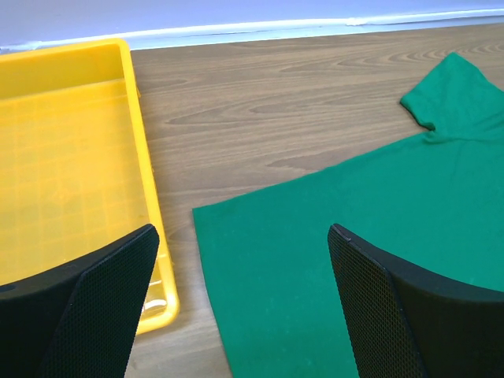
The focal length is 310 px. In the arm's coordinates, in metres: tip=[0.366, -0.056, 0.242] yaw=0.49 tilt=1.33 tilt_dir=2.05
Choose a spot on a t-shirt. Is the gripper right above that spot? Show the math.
T-shirt: pixel (422, 197)
Going straight down, the gripper lands at: (236, 290)
Gap right in the image ≈ 0.251 m
Gap up in the image ≈ 0.122 m
Image right, in the arm's axes = (cos(yaw), sin(yaw)) = (cos(0.49), sin(0.49)) = (0.882, 0.471)
Image up, in the arm's axes = (-sin(yaw), cos(yaw)) = (-0.471, 0.882)
Move = gap right * image right + gap up * image up = 0.251 * (0.882, 0.471) + 0.122 * (-0.471, 0.882) = (0.164, 0.226) m
New position = tip + move = (0.366, -0.056) + (0.164, 0.226) = (0.530, 0.170) m
Length of the move = sqrt(0.164^2 + 0.226^2) = 0.279 m
Lined up (within 0.02 m)? 0.279 >= 0.02, so no
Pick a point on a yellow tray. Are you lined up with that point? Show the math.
Yellow tray: pixel (77, 188)
Going straight down, the gripper lands at: (236, 290)
Gap right in the image ≈ -0.204 m
Gap up in the image ≈ 0.120 m
Image right, in the arm's axes = (cos(yaw), sin(yaw)) = (cos(0.49), sin(0.49)) = (0.882, 0.471)
Image up, in the arm's axes = (-sin(yaw), cos(yaw)) = (-0.471, 0.882)
Move = gap right * image right + gap up * image up = -0.204 * (0.882, 0.471) + 0.120 * (-0.471, 0.882) = (-0.236, 0.010) m
New position = tip + move = (0.366, -0.056) + (-0.236, 0.010) = (0.130, -0.046) m
Length of the move = sqrt((-0.236)^2 + 0.010^2) = 0.236 m
Lined up (within 0.02 m)? 0.236 >= 0.02, so no
